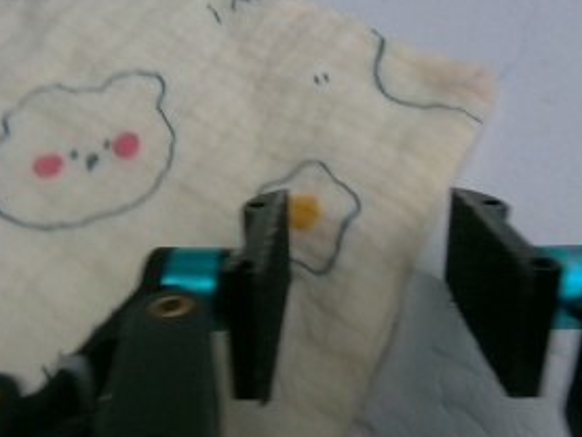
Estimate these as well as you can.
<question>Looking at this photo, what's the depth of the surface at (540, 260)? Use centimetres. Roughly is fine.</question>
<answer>About 7 cm from the camera.</answer>
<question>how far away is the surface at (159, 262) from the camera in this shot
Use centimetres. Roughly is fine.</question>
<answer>Approximately 8 cm.</answer>
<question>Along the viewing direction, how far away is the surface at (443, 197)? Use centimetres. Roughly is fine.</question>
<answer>That's 12 cm.</answer>
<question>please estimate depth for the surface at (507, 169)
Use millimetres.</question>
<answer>119 mm.</answer>
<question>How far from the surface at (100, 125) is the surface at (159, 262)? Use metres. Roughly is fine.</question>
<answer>roughly 0.07 m</answer>
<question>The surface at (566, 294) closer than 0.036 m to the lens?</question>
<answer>no</answer>
